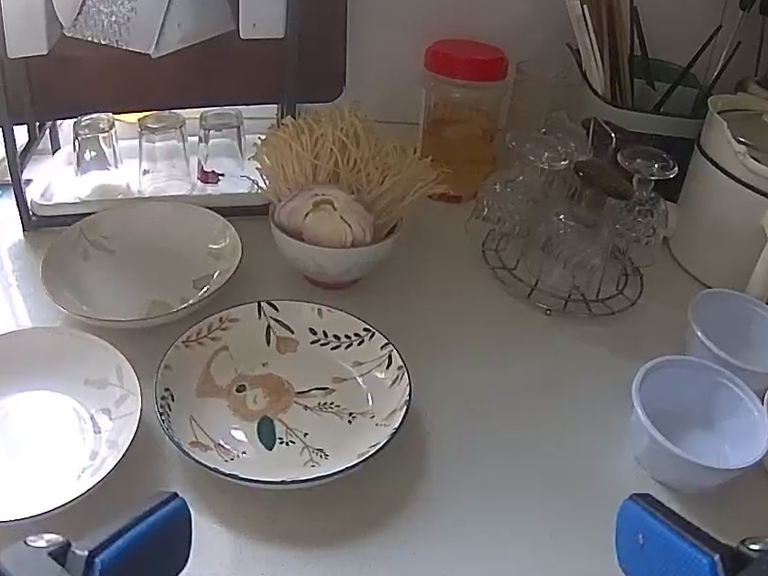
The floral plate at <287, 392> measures 182 millimeters across.
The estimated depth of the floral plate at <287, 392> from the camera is 505 millimeters.
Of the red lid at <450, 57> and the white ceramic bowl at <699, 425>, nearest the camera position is the white ceramic bowl.
